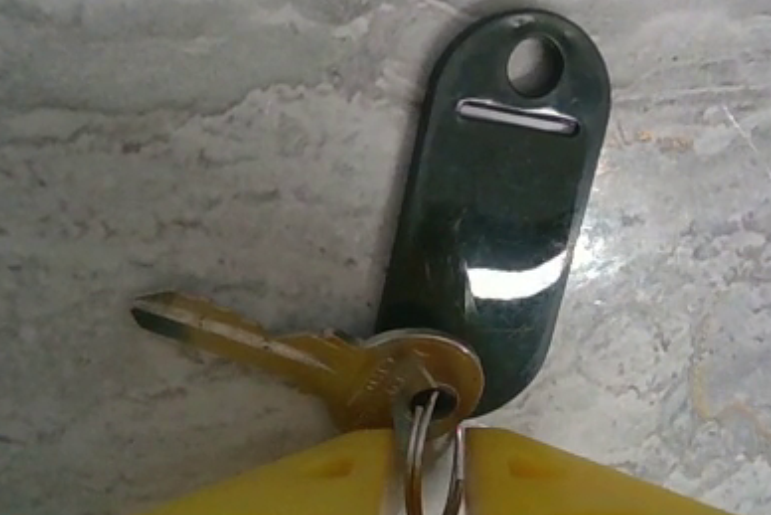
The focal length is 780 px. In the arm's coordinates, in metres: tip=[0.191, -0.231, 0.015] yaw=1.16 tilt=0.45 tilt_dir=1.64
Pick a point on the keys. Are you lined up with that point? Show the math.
Keys: at (271, 348)
Where the gripper would land: (423, 466)
Offset right in the image ~ -0.018 m
Offset up in the image ~ 0.018 m
Image right, in the arm's axes = (cos(yaw), sin(yaw)) = (cos(1.16), sin(1.16)) = (0.399, 0.917)
Image up, in the arm's axes = (-sin(yaw), cos(yaw)) = (-0.917, 0.399)
Move = offset right * image right + offset up * image up = -0.018 * (0.399, 0.917) + 0.018 * (-0.917, 0.399) = (-0.024, -0.009) m
Goal = tip + move = (0.191, -0.231) + (-0.024, -0.009) = (0.167, -0.240) m
Length of the move = sqrt((-0.024)**2 + (-0.009)**2) = 0.026 m
Lined up (within 0.02 m)? 0.026 >= 0.02, so no
